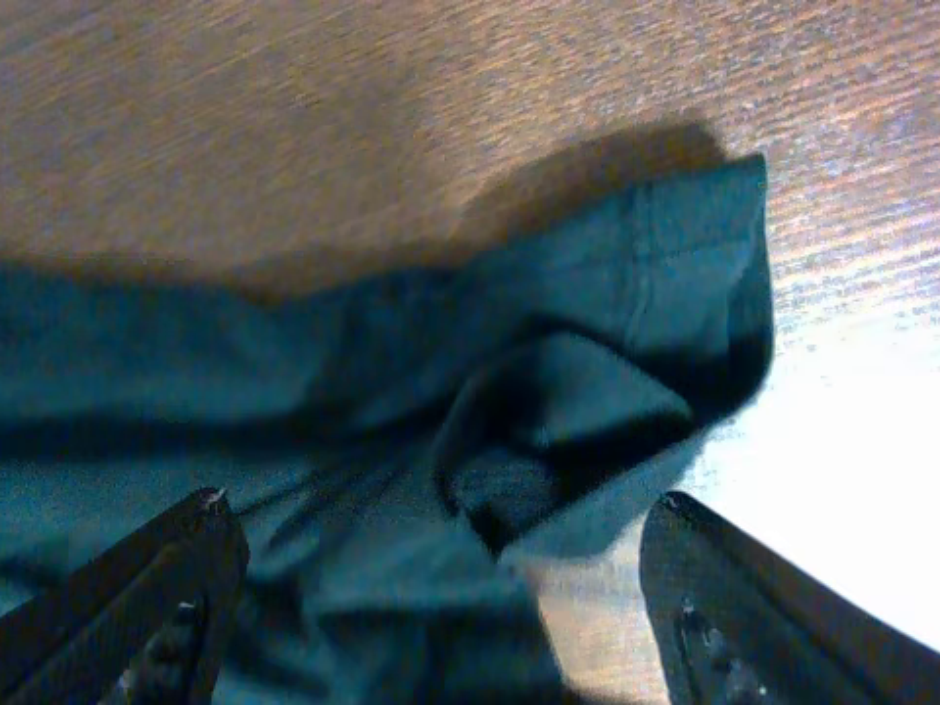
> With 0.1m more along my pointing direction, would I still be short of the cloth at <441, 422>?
no
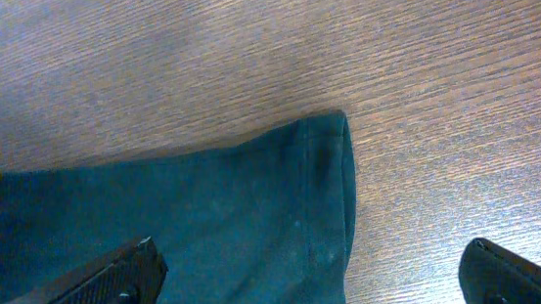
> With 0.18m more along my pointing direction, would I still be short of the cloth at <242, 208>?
no
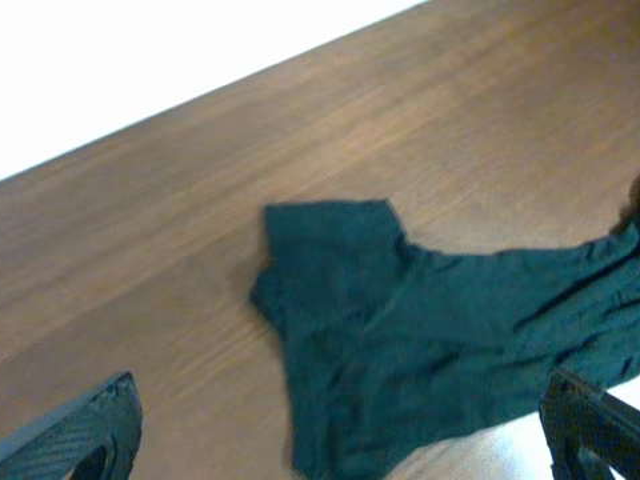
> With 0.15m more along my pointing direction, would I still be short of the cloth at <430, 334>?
yes
